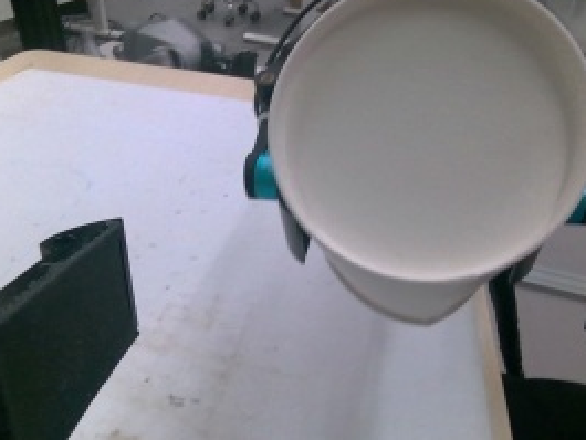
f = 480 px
Prompt: Which of the spot at pixel (x=456, y=354) and the spot at pixel (x=401, y=71) is the camera farther from?
Response: The spot at pixel (x=456, y=354)

Prompt: camera distance: the spot at pixel (x=21, y=74) less than the spot at pixel (x=419, y=102)? Reply YES or NO.
Response: NO

Prompt: How far is it from the spot at pixel (x=21, y=74) over to the spot at pixel (x=419, y=102), in centimetres?
Response: 58 cm

Prompt: Let me check the distance from the spot at pixel (x=175, y=244) to the spot at pixel (x=372, y=423). I need it in centimetres.
Response: 18 cm

Prompt: What depth does the camera see the spot at pixel (x=155, y=328) at, in centimetres?
Response: 28 cm

